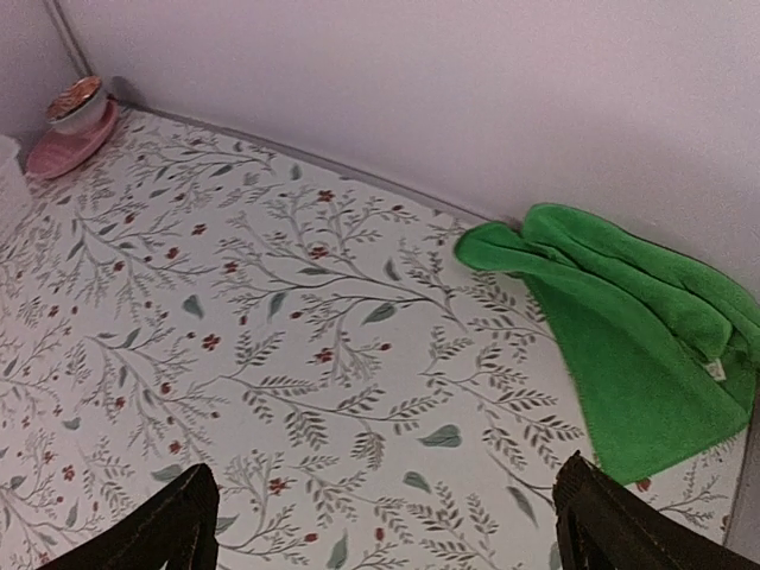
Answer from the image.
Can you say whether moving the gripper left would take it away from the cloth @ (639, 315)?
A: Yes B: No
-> A: Yes
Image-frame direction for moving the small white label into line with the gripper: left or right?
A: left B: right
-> A: left
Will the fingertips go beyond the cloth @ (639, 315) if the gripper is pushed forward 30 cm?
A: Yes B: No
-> A: Yes
